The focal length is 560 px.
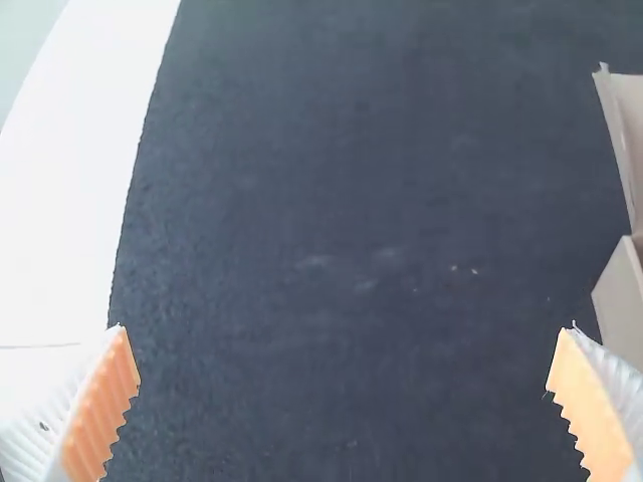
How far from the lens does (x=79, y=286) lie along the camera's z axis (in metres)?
0.46

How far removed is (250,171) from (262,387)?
0.20m

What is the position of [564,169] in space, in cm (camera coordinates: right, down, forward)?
(19.8, -7.4, 46.6)

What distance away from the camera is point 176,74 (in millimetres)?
591

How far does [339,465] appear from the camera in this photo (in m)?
0.35

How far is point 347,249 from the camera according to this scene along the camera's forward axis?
1.447 feet

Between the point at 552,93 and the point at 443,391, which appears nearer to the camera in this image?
the point at 443,391

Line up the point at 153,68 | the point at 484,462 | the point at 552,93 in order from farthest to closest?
the point at 153,68
the point at 552,93
the point at 484,462

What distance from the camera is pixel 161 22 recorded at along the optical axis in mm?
671

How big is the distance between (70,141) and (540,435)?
570mm

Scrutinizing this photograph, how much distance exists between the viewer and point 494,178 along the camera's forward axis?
46.6 centimetres

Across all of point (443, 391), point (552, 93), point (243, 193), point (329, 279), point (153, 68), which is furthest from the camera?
point (153, 68)

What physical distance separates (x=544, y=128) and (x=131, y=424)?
1.478 ft

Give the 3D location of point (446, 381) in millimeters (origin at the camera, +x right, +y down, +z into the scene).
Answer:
(70, 91, 376)

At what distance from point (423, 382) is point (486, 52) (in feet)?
1.23

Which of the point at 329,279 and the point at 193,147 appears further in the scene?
the point at 193,147

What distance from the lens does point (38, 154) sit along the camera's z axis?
0.57 meters

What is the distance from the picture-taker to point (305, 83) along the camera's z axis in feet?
1.82

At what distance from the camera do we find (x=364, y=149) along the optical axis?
496 mm

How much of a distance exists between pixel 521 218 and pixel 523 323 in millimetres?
96

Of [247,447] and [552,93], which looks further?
[552,93]

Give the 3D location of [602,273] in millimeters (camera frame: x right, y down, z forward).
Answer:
(207, 18, 406)
